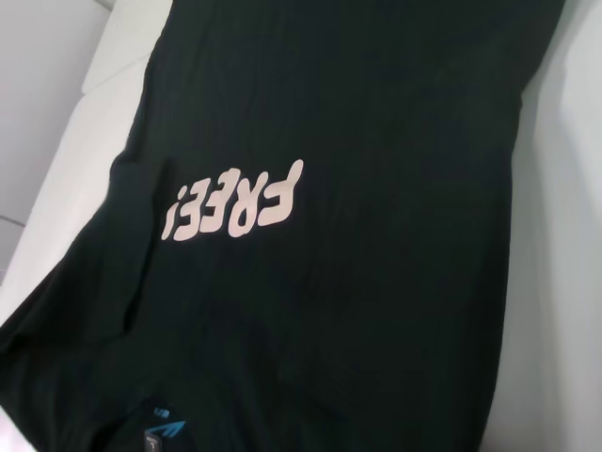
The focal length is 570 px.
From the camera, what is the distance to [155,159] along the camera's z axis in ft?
1.777

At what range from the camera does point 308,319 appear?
0.312 meters

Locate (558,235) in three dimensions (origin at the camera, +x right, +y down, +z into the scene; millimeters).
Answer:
(100, 3, 229)

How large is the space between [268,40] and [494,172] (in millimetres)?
283

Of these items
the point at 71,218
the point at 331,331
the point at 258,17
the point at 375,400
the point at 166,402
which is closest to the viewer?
the point at 375,400

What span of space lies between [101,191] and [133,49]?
0.236m

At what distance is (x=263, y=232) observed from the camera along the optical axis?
375mm

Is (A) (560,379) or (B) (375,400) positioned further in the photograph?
(B) (375,400)

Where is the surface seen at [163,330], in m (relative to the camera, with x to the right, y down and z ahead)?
(-0.105, 0.075, 0.418)

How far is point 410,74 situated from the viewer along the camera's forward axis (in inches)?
13.02

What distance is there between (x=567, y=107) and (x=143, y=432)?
0.308 metres

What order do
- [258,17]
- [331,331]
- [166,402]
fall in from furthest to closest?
[258,17] → [166,402] → [331,331]

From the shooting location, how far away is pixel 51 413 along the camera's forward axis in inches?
17.69

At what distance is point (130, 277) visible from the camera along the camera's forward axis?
48.5 centimetres

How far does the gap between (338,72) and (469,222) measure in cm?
17.1

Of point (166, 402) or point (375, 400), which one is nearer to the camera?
point (375, 400)

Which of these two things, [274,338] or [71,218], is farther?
[71,218]

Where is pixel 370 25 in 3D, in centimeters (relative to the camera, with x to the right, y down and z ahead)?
(4.2, -13.4, 38.1)

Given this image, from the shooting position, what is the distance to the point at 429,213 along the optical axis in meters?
0.281

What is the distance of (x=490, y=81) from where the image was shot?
28.4cm

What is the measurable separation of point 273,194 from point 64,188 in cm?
47.5

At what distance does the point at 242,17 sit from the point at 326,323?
0.353 metres

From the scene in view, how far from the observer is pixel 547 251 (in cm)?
23.0
